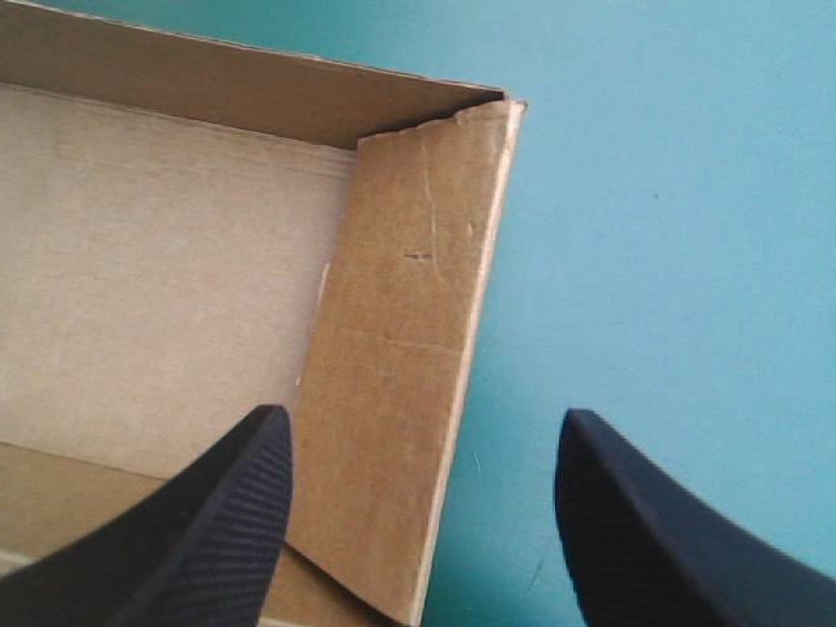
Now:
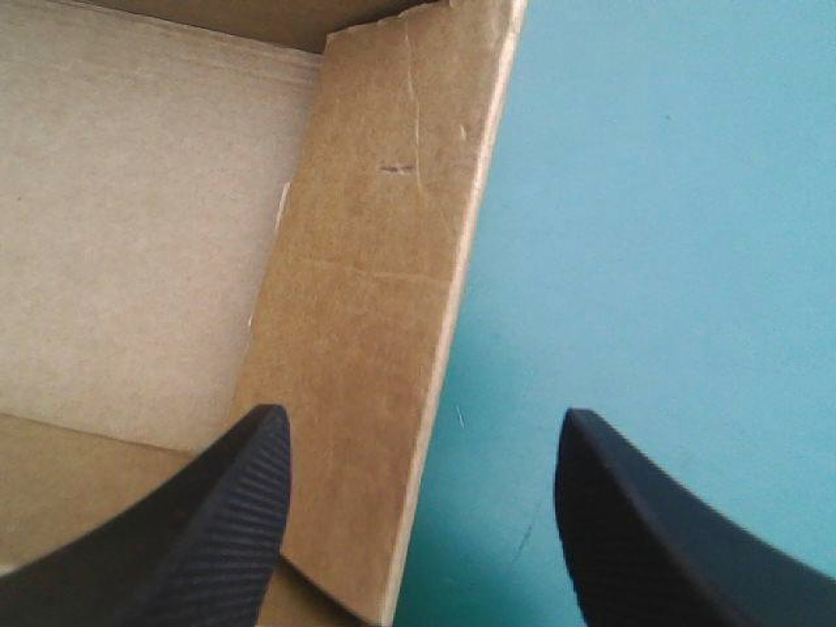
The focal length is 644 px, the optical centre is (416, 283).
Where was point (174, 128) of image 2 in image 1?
[226, 215]
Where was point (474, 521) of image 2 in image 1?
[491, 556]
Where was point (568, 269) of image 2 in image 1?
[570, 331]
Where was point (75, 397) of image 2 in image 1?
[144, 449]
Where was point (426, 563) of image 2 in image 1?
[449, 593]
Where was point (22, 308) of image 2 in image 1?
[99, 373]
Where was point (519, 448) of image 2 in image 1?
[529, 490]
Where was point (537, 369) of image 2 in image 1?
[544, 419]
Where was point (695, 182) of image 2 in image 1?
[680, 252]
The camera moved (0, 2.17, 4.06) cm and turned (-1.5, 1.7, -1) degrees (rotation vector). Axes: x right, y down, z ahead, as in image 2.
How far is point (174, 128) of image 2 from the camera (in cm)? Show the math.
In image 1: (226, 215)
Lens distortion: small
Corrected for the turn = (226, 215) rotated by (1.5, -1.7, 1) degrees = (206, 194)
Disparity in y = 194 - 128 = 66 px
Pixels from centre = 194 - 283 = -89 px
Depth = (focal length * move down - pixels from centre * move ahead) / disparity = (644 * 2.17 - (-89) * 4.06) / 66 = (1397.48 - (-361.34)) / 66 = 1758.82 / 66 = 26.6 cm
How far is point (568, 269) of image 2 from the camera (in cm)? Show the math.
In image 1: (570, 331)
Lens distortion: small
Corrected for the turn = (570, 331) rotated by (1.5, -1.7, 1) degrees = (549, 316)
Disparity in y = 316 - 269 = 47 px
Pixels from centre = 316 - 283 = 33 px
Depth = (focal length * move down - pixels from centre * move ahead) / disparity = (644 * 2.17 - 33 * 4.06) / 47 = (1397.48 - 133.98) / 47 = 1263.5 / 47 = 26.9 cm
